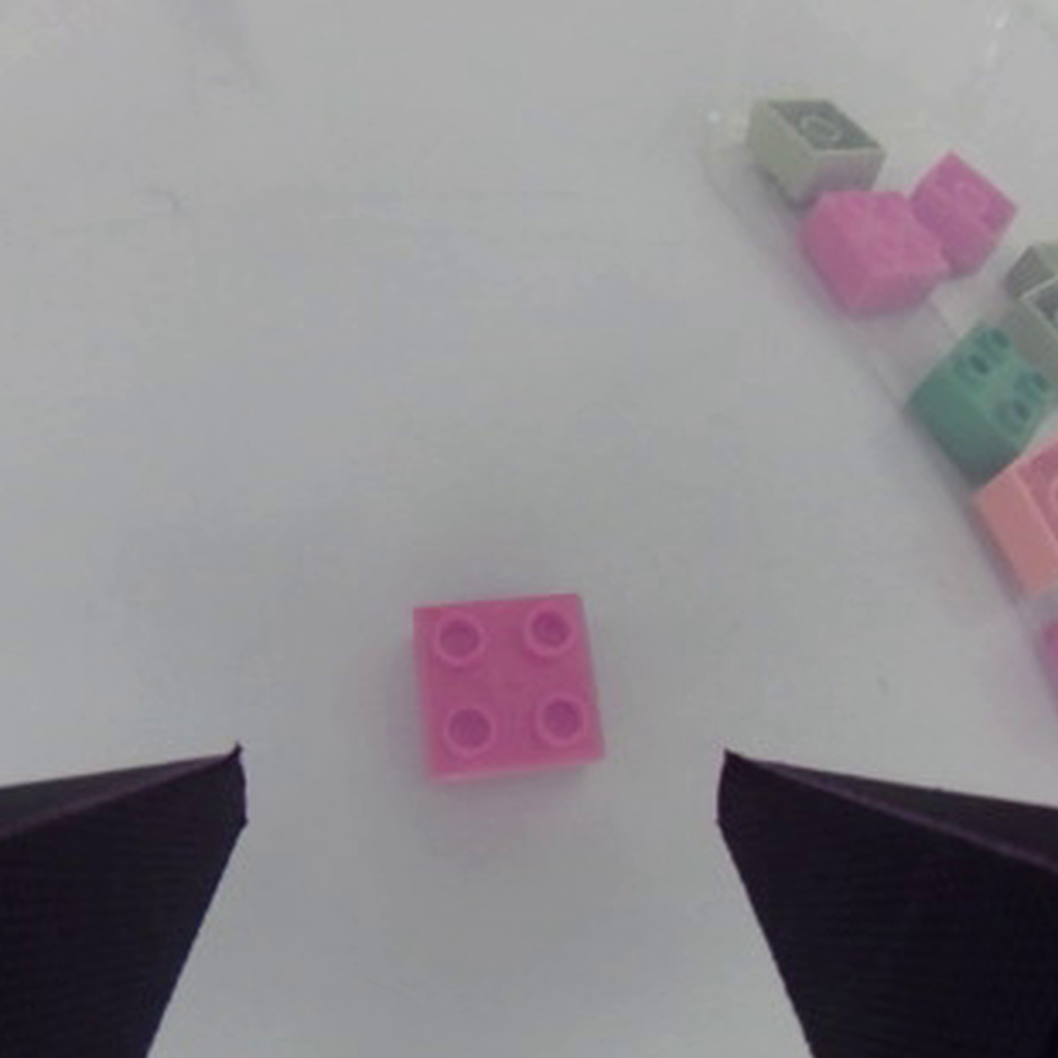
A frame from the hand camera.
The distance from the camera to the pink brick at pixel column 506, row 684 is 13.7 cm.
Side to side, the width of the pink brick at pixel column 506, row 684 is about 3.1 cm.
